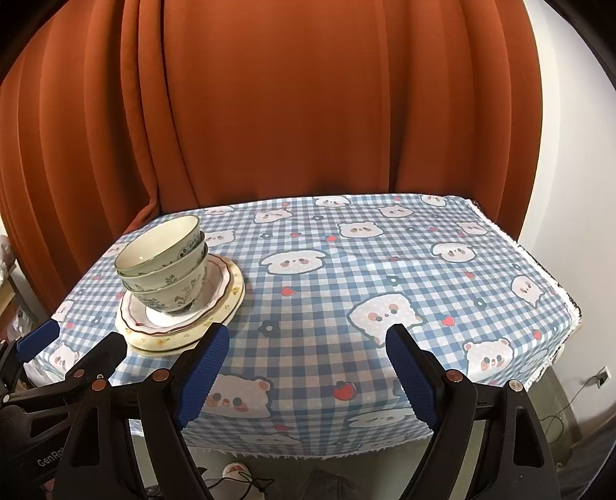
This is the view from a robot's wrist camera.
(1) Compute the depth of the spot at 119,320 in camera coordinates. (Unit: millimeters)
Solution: 240 mm
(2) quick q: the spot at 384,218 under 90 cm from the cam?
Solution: yep
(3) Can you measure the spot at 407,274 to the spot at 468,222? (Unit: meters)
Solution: 0.361 m
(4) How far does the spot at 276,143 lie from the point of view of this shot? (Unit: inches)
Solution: 22.9 in
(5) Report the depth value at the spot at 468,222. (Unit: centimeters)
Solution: 55.2 cm
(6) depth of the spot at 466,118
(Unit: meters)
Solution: 0.532 m
